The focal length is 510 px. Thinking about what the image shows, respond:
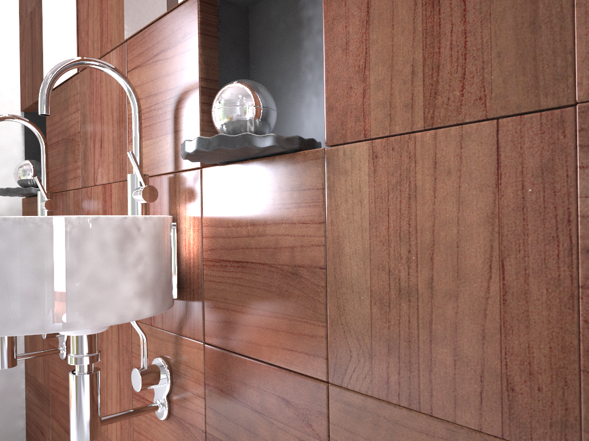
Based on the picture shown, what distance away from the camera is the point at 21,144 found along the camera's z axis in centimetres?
187

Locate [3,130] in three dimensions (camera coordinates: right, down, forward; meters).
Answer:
(-1.05, -0.33, 1.83)

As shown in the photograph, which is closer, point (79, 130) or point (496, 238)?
point (496, 238)

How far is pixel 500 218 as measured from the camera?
0.50m

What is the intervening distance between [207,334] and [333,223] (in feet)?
1.23

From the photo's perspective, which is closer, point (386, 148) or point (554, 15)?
point (554, 15)

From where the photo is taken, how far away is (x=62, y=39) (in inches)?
58.6

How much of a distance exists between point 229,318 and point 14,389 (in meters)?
1.41

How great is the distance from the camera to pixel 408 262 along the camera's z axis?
1.92ft

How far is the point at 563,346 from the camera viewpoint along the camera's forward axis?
1.51 ft

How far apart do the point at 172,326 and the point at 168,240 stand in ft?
0.69

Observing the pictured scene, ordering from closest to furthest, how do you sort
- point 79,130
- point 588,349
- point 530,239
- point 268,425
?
point 588,349 → point 530,239 → point 268,425 → point 79,130

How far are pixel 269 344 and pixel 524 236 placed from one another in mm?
429

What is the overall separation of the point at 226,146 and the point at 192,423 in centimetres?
55

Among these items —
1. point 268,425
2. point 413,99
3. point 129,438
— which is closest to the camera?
point 413,99

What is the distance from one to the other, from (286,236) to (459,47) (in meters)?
0.35

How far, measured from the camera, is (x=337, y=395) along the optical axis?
67cm

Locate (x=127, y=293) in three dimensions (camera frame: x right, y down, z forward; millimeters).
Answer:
(-258, 113, 790)

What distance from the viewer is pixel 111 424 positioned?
1254 mm

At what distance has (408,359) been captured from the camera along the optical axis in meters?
0.59

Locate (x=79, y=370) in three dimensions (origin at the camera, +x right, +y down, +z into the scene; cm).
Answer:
(-39, 27, 92)

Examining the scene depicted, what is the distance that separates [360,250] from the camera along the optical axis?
0.64 meters

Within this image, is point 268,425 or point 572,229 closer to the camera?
point 572,229
